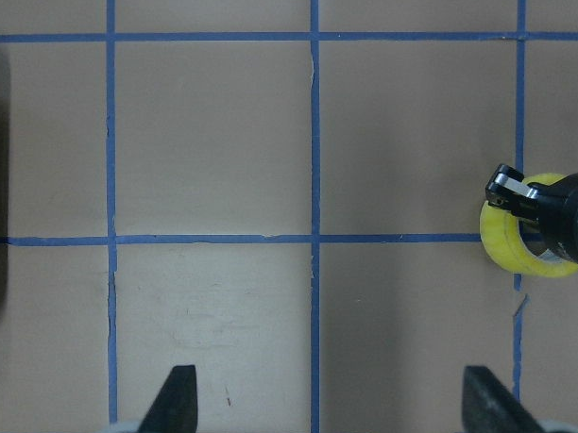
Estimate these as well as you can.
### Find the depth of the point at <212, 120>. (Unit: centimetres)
51.9 cm

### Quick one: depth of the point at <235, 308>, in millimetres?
521 mm

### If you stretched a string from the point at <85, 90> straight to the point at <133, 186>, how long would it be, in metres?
0.127 m

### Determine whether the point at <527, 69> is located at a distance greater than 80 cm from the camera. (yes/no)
no

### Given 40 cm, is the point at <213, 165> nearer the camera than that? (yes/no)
no

